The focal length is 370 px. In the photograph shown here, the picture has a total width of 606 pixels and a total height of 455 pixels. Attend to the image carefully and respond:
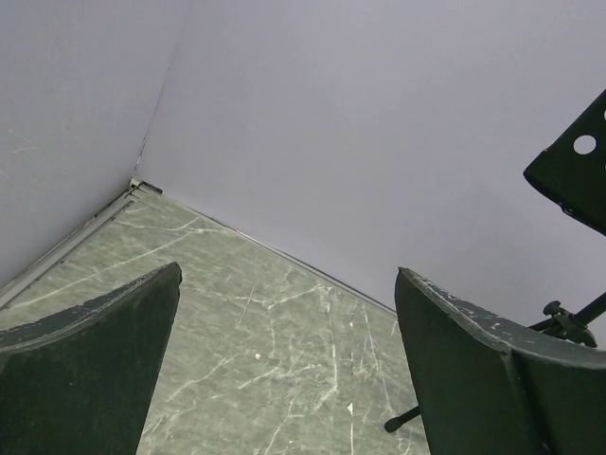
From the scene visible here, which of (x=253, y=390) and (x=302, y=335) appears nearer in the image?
(x=253, y=390)

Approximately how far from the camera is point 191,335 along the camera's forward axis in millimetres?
563

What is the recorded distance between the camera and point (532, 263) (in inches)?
31.74

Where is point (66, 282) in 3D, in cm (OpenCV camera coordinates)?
(-33.5, 7.6, 52.4)

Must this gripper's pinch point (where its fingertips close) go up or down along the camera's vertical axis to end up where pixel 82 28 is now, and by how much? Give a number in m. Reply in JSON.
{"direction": "up", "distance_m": 0.235}

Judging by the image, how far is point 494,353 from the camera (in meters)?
0.072

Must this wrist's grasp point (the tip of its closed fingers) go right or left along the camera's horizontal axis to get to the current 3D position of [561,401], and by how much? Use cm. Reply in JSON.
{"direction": "right", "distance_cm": 4.5}

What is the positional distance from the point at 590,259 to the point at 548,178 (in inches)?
19.09

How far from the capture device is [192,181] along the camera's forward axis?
793mm

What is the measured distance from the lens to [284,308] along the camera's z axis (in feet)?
2.335

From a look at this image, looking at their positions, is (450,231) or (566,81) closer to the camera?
(566,81)

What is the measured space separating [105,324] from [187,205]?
2.447ft

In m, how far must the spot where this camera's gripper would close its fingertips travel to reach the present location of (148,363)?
0.059

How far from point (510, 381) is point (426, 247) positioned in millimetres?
786

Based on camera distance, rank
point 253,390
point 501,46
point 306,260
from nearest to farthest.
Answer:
1. point 253,390
2. point 501,46
3. point 306,260

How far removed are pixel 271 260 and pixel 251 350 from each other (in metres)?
0.247

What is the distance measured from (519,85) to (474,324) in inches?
27.64

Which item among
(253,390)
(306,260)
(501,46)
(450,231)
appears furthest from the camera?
(306,260)

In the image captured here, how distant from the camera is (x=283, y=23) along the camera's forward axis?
625 mm

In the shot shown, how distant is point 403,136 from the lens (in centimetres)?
70.2

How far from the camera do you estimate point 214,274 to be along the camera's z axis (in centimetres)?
68.7

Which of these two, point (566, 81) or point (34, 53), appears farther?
point (566, 81)

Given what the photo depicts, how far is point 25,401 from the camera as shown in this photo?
0.067m

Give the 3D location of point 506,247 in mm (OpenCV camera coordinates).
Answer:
(441, 39, 795)

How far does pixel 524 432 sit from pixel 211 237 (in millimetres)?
737

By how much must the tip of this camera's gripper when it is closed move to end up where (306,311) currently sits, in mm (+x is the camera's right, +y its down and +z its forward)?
(15, 144, 590)

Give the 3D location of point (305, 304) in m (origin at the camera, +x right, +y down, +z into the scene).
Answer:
(0.007, 0.152, 0.753)
